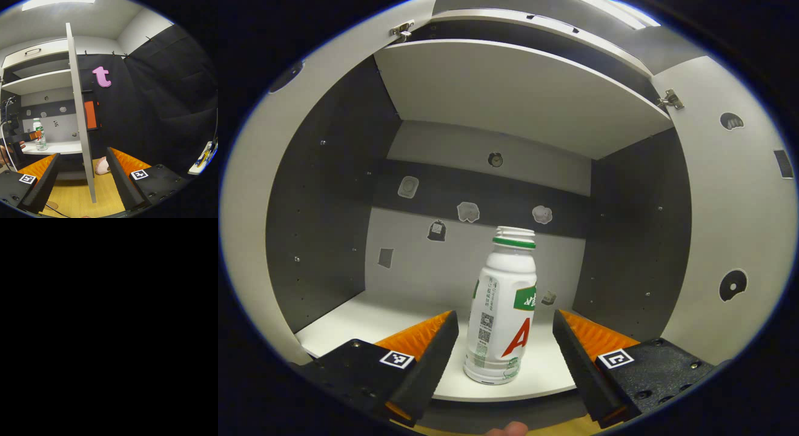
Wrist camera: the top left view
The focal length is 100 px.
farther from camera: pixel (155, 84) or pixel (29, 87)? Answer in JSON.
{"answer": "pixel (155, 84)"}
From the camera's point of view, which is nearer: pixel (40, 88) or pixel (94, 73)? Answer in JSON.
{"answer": "pixel (40, 88)"}
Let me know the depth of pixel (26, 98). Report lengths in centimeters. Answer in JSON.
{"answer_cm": 58.7}
